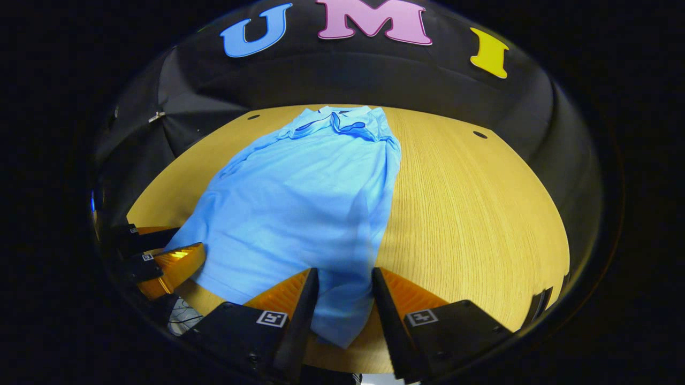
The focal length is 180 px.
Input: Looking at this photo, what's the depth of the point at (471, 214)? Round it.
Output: around 19 centimetres
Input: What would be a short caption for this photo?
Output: Robot grippers over a light-blue garment
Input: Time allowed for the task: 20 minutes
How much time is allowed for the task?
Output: 20 minutes
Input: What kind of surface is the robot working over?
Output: It is working over a light wood-grain tabletop.
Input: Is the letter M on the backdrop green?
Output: No, the letter M is pink.
